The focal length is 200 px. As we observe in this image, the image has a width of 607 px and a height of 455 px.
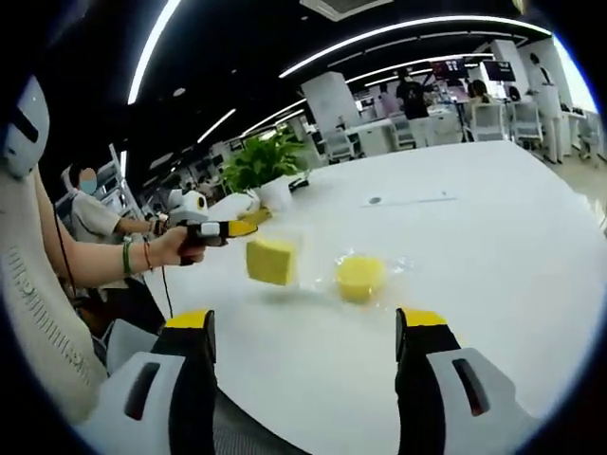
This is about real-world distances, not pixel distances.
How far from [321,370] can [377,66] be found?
6.610 metres

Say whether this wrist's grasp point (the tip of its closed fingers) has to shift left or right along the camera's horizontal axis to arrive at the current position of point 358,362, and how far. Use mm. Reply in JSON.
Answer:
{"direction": "right", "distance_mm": 59}

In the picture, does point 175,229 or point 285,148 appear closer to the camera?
point 175,229

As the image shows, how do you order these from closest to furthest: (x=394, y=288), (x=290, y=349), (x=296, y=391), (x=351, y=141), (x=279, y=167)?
1. (x=296, y=391)
2. (x=290, y=349)
3. (x=394, y=288)
4. (x=279, y=167)
5. (x=351, y=141)

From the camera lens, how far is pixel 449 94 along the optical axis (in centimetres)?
201.6

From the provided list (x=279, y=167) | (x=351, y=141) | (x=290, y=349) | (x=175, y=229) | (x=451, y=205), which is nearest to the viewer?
(x=290, y=349)

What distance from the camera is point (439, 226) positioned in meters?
0.360

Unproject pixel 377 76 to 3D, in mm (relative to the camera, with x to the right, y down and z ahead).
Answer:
(2110, -4344, 4409)

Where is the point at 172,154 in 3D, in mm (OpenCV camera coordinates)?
(-3732, -1978, 4481)

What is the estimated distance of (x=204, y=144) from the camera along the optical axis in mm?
4688

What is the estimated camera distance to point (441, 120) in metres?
2.084

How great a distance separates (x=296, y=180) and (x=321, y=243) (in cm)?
69.7

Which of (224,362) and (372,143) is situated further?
(372,143)

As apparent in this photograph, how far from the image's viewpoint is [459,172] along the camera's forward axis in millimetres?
511

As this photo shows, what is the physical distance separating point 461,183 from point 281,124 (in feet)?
17.606

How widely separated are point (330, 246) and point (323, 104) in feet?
18.204

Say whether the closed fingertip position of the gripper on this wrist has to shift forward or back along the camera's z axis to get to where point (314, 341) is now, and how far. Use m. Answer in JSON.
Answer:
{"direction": "forward", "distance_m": 0.136}

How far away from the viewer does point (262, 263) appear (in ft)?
1.113

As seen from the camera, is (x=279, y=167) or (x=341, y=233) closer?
(x=341, y=233)

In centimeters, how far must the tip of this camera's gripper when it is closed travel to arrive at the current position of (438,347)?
8.2

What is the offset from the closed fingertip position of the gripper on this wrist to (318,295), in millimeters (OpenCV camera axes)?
(13, 74, 222)

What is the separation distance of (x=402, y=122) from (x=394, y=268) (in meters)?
2.949

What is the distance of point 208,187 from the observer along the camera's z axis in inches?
198.16

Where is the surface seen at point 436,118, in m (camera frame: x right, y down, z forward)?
(1.849, -1.481, 2.074)

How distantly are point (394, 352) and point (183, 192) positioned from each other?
444 mm

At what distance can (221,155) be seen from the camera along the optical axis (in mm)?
4924

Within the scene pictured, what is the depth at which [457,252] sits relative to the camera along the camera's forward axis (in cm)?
27.9
